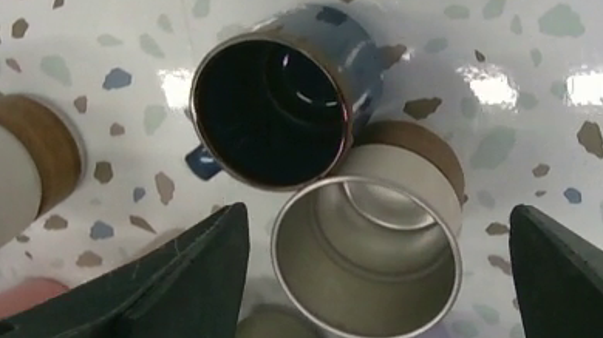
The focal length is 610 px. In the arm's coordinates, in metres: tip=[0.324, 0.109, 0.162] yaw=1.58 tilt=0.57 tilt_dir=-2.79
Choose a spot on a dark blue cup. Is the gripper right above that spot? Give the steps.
Dark blue cup: pixel (286, 91)
Spot straight below the gripper: (449, 79)
Offset right in the picture ≈ -0.075 m
Offset up in the picture ≈ -0.006 m
Picture right, in the arm's axes = (cos(yaw), sin(yaw)) = (cos(1.58), sin(1.58)) = (-0.009, 1.000)
Picture up, in the arm's axes = (-sin(yaw), cos(yaw)) = (-1.000, -0.009)
Move = offset right * picture right + offset up * picture up = -0.075 * (-0.009, 1.000) + (-0.006) * (-1.000, -0.009) = (0.007, -0.075) m
Goal = tip + move = (0.324, 0.109) + (0.007, -0.075) = (0.331, 0.034) m
Distance to move = sqrt(0.007^2 + (-0.075)^2) = 0.075 m
Lined up (within 0.02 m)? 0.075 >= 0.02, so no
